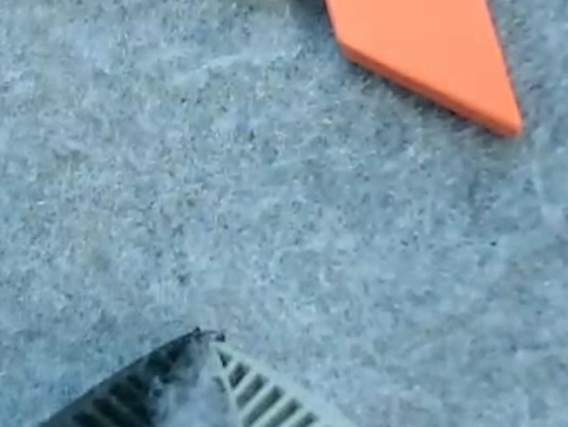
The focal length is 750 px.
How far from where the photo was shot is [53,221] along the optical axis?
0.491 ft

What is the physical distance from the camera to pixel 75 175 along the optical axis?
15.0 cm

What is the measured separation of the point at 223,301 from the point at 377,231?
3.1 centimetres

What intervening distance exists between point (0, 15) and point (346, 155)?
8.0cm

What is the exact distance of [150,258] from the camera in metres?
0.144

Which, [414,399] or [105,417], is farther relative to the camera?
[414,399]

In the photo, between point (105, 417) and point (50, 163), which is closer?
point (105, 417)

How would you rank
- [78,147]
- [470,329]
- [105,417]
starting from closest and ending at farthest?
1. [105,417]
2. [470,329]
3. [78,147]

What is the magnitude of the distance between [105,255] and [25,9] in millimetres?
55

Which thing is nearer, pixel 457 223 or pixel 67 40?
pixel 457 223

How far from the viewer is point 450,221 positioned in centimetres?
13.3

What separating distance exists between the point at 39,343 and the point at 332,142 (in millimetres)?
71

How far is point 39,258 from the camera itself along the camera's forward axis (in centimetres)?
14.9

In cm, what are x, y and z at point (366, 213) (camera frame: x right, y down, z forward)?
(1.5, 0.0, 13.6)

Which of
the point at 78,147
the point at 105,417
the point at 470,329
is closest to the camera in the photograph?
the point at 105,417

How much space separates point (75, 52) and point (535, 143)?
9.0 centimetres

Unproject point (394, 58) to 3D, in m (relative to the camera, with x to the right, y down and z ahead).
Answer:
(0.019, -0.026, 0.129)

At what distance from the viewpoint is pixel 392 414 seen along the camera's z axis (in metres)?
0.131

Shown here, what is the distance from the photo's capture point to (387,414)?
0.132m

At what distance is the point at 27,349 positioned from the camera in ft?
0.485

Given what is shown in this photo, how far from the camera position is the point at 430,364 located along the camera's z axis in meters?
0.131

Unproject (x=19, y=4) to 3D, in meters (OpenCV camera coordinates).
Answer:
(-0.056, -0.044, 0.157)
